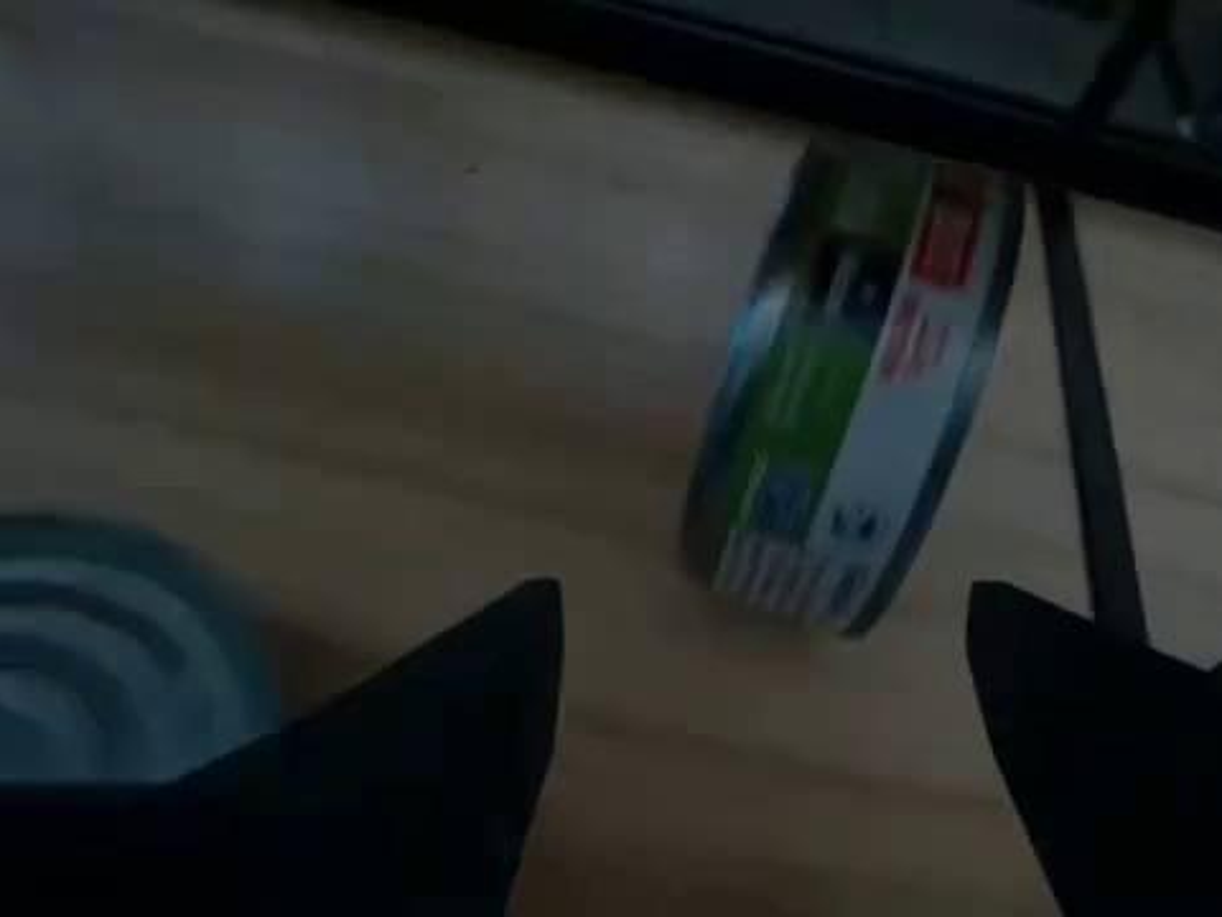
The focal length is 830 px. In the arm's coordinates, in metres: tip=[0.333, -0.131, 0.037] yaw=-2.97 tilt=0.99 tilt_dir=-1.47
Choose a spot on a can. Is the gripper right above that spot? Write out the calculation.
Can: at (854, 383)
Going straight down, the gripper lands at: (716, 732)
Offset right in the image ≈ 0.010 m
Offset up in the image ≈ 0.026 m
Image right, in the arm's axes = (cos(yaw), sin(yaw)) = (cos(-2.97), sin(-2.97)) = (-0.985, -0.171)
Image up, in the arm's axes = (-sin(yaw), cos(yaw)) = (0.171, -0.985)
Move = offset right × image right + offset up × image up = 0.010 × (-0.985, -0.171) + 0.026 × (0.171, -0.985) = (-0.005, -0.027) m
New position = tip + move = (0.333, -0.131) + (-0.005, -0.027) = (0.328, -0.158) m
Length of the move = √((-0.005)² + (-0.027)²) = 0.027 m
Lined up (within 0.02 m)? 0.027 ≥ 0.02, so no
